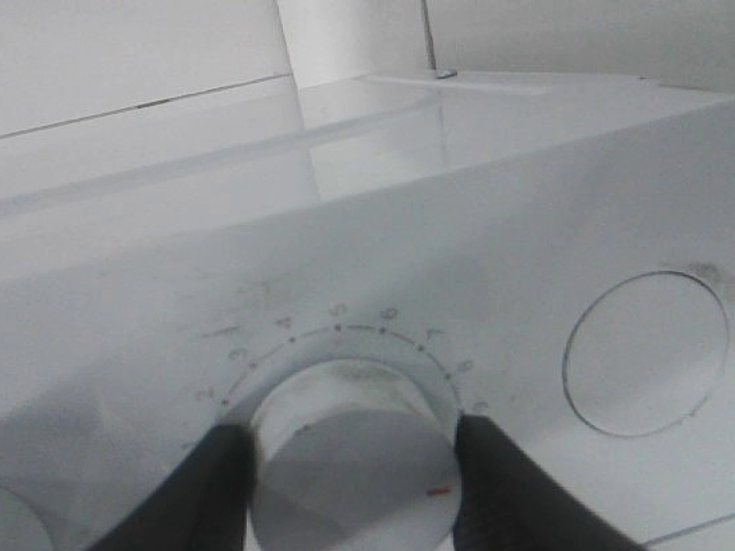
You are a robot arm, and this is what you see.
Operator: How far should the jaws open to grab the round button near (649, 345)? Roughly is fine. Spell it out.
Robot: Thirty-four millimetres
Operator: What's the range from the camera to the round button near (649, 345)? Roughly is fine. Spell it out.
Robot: One hundred thirty millimetres
